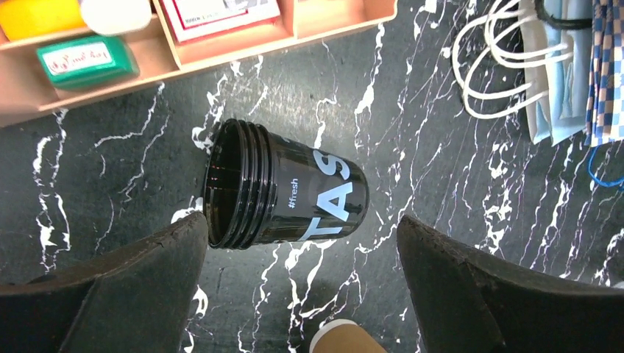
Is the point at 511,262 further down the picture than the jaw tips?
Yes.
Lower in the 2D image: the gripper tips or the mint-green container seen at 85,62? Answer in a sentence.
The gripper tips are lower in the 2D image.
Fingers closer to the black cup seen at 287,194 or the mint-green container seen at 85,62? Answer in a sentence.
The black cup is the closer one.
